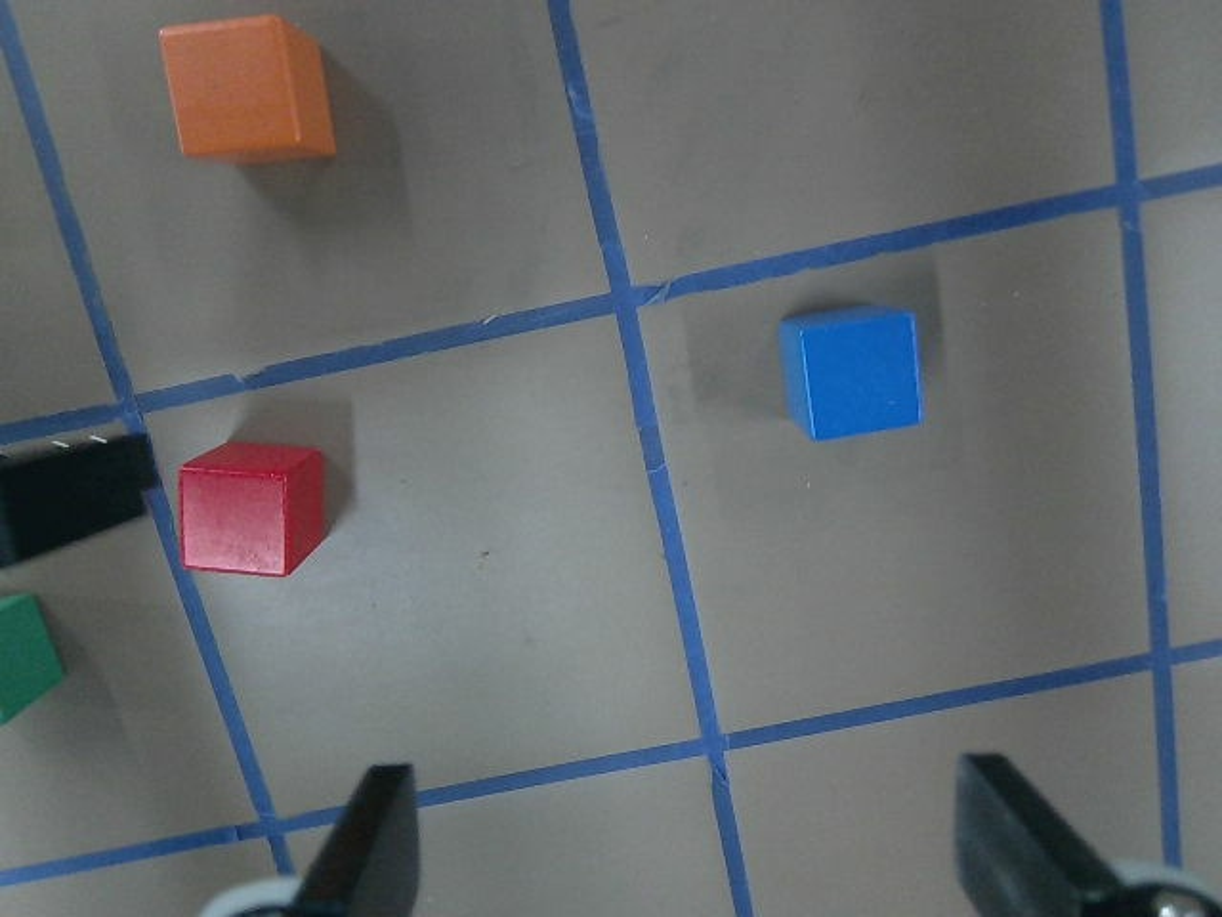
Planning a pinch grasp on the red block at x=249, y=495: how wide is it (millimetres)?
62 mm.

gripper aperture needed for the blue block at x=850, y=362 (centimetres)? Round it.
6 cm.

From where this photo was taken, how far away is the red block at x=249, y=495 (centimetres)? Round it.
38 cm.

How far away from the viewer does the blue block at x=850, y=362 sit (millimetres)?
369 mm.

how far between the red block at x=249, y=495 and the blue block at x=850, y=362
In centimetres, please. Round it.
26 cm.

